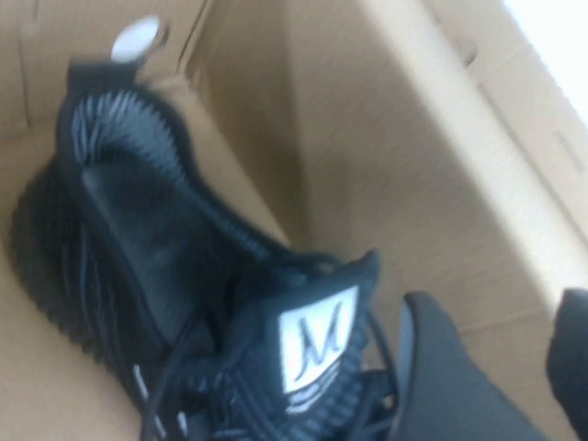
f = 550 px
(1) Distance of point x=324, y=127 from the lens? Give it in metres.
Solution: 0.223
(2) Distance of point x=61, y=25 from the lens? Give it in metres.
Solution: 0.198
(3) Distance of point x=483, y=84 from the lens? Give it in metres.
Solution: 0.347
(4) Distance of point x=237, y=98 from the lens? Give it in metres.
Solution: 0.263
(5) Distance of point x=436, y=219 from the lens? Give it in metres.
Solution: 0.202
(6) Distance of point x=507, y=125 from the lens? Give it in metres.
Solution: 0.343
